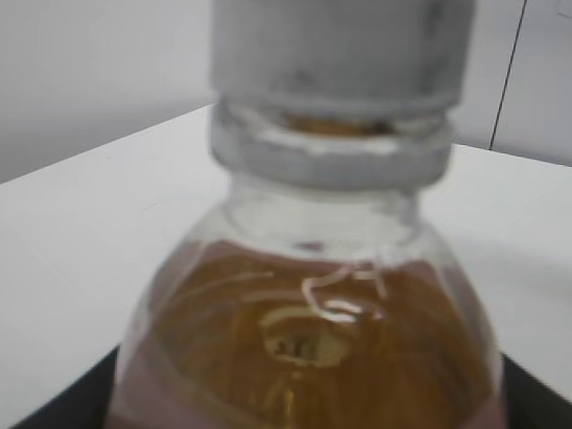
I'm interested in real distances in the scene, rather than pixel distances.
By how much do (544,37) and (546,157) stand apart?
12.2 cm

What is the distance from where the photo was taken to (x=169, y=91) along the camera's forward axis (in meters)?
0.648

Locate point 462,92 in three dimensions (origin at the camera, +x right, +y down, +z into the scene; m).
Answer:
(0.190, -0.131, 0.551)

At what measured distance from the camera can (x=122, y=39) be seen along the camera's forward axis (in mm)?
574

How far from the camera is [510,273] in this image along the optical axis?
1.088 feet

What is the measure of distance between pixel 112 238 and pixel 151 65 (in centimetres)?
33.2

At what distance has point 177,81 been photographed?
2.134 ft

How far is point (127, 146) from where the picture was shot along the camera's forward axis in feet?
1.671

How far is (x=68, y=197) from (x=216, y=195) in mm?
110

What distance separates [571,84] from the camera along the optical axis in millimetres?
498

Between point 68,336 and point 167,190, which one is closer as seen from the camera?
point 68,336

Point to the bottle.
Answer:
(311, 356)

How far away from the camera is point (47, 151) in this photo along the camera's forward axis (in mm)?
542

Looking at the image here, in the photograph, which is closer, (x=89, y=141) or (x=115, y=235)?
(x=115, y=235)

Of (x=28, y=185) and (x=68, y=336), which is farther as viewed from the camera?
(x=28, y=185)

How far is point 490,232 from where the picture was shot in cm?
38.1

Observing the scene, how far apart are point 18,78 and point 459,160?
0.438 m

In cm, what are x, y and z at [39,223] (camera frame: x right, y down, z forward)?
(-16.6, 0.6, 35.1)
